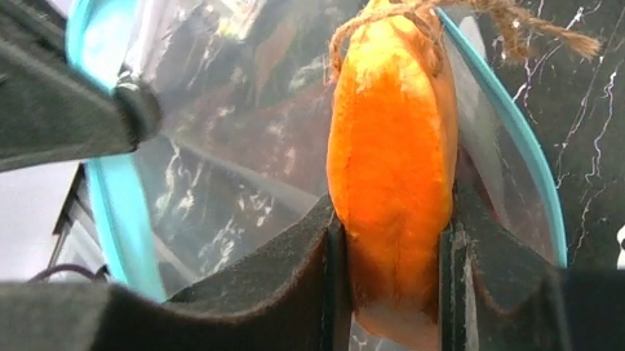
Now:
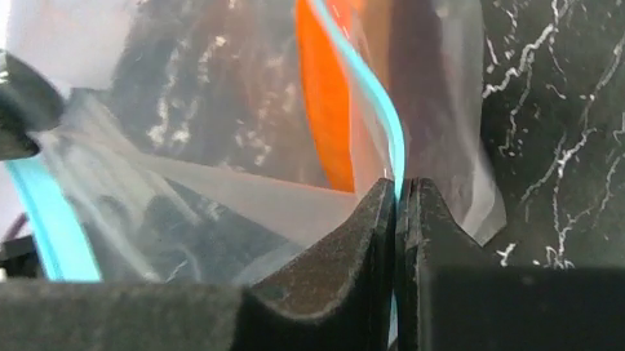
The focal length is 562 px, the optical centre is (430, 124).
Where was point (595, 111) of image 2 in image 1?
[568, 157]
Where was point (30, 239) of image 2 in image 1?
hidden
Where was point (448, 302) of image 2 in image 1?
on the gripper
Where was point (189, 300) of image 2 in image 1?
on the gripper
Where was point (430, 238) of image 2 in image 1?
on the gripper
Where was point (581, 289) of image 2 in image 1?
on the gripper
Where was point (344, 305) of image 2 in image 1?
on the gripper
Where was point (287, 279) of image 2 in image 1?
on the gripper
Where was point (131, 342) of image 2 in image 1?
on the gripper
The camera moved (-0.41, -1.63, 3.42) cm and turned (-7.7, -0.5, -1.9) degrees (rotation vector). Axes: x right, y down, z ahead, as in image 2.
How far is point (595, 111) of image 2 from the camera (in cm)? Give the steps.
Same point in image 1: (568, 157)
Lens distortion: small
With the camera's turn undone = (568, 157) rotated by (7.7, 0.5, 1.9) degrees = (573, 86)
Disparity in y = 86 - 111 = -25 px
Pixels from centre = 86 - 124 = -38 px
Depth = (focal length · move down - pixels from centre · move ahead) / disparity = (562 · (-1.63) - (-38) · 3.42) / (-25) = (-916.06 - (-129.96)) / (-25) = -786.1 / (-25) = 31.4 cm
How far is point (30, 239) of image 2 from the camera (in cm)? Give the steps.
Same point in image 1: hidden, so can't triangulate
Depth ≈ 38.9 cm
